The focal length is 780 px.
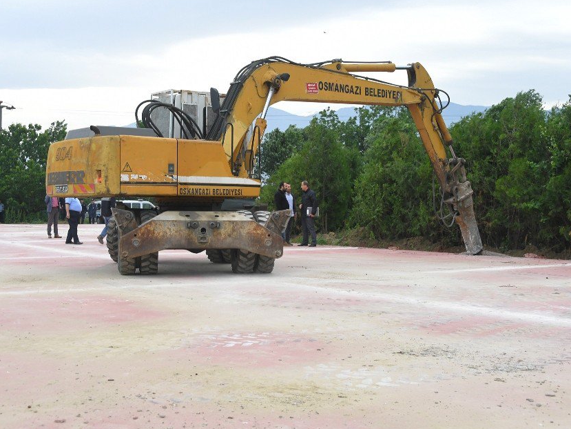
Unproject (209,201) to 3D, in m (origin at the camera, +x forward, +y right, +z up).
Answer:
(14.85, -1.45, 0.26)

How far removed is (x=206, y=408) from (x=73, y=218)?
19046mm

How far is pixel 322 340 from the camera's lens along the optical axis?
763cm

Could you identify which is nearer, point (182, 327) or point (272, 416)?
point (272, 416)

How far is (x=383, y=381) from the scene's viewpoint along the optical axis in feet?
19.6

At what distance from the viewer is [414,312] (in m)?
9.53

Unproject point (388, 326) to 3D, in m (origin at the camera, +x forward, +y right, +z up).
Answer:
(8.51, 1.12, -1.22)

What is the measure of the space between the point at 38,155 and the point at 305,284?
43.0 metres

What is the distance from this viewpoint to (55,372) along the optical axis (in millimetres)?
6198

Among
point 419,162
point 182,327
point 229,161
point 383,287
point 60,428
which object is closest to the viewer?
point 60,428

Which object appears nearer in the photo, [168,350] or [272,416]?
[272,416]

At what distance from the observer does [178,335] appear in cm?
780

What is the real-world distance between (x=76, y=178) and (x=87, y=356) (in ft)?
25.8

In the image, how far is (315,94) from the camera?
17.5 m

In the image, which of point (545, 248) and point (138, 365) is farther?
point (545, 248)

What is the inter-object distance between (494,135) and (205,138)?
9.06m

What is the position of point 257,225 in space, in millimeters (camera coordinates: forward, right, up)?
(13941, -494, -191)

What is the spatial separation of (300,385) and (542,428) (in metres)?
1.79

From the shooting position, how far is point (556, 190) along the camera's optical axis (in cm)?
1880

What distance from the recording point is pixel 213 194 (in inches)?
556

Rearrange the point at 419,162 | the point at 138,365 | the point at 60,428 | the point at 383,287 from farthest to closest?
the point at 419,162
the point at 383,287
the point at 138,365
the point at 60,428

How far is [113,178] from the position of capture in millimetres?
13451

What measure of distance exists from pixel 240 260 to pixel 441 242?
910cm
